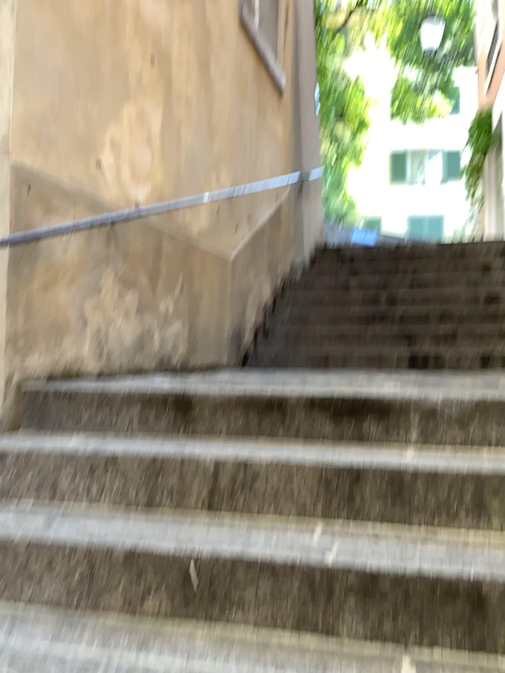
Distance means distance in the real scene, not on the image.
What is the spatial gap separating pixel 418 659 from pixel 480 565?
0.79ft

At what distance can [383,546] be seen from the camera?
1515mm

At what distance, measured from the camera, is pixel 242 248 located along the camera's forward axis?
4.85m

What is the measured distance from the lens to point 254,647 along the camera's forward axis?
4.42 ft

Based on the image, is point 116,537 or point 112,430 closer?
point 116,537

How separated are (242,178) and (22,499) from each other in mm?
3432

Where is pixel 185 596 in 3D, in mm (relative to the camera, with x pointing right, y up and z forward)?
(-146, -566, 1461)

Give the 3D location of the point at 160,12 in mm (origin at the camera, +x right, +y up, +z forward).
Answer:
(-480, 1689, 3475)

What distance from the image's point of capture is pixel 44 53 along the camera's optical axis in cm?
245

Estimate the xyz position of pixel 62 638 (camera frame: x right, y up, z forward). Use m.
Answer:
(-0.39, -0.62, 1.38)

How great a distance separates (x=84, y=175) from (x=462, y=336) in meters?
3.06

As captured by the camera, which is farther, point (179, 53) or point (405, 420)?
point (179, 53)

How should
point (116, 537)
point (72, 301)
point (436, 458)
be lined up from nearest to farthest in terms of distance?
point (116, 537) < point (436, 458) < point (72, 301)

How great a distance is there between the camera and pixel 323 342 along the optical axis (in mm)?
4903

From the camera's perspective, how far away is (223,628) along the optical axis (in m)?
1.43

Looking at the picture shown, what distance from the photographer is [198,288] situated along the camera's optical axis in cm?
398

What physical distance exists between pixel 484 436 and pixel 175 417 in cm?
92

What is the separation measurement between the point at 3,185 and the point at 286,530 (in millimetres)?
1468

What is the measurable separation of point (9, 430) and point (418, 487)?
1.31 meters

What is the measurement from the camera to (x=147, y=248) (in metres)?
3.29

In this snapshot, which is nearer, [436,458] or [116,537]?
[116,537]

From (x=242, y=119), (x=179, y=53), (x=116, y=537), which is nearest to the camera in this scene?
(x=116, y=537)

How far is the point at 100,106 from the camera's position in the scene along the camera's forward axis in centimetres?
283
